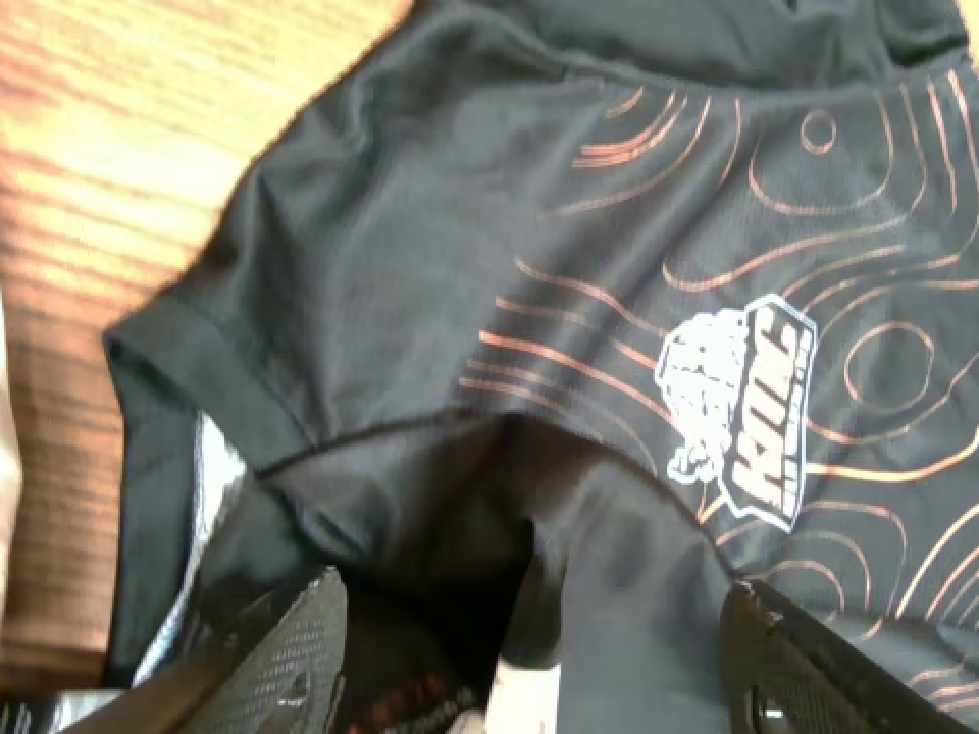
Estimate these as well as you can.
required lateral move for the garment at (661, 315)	right
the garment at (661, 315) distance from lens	21.3 centimetres
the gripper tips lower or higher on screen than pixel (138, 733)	higher
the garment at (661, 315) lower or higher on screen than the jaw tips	higher
